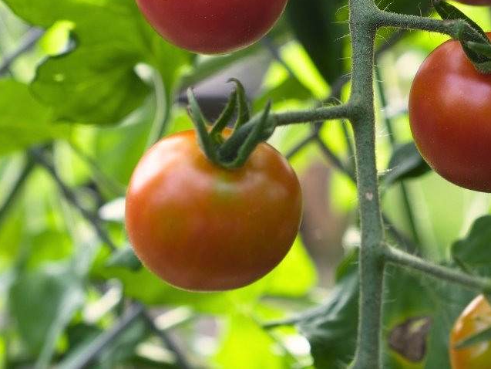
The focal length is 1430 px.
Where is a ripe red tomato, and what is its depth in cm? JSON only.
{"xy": [211, 214], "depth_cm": 24.4}
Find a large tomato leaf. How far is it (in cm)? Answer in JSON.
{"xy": [94, 11], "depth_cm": 30.9}
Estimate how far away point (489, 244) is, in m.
0.307
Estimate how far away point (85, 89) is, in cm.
32.4
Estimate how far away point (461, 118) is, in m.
0.249
